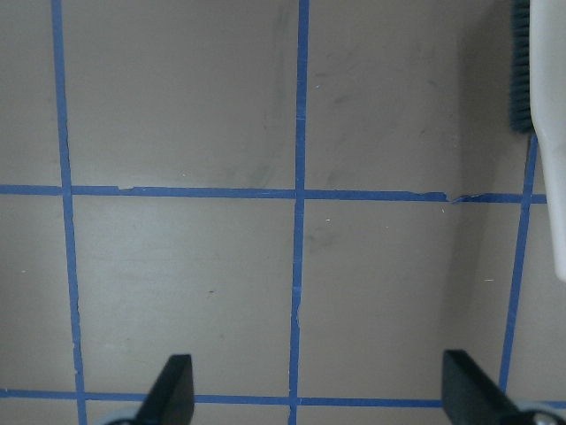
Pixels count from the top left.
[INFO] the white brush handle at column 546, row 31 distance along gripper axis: 21.0 centimeters
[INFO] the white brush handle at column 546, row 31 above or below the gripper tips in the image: above
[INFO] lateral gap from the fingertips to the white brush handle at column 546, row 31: 21.5 centimeters right
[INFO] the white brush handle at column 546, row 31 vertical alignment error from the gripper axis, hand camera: 19.7 centimeters up
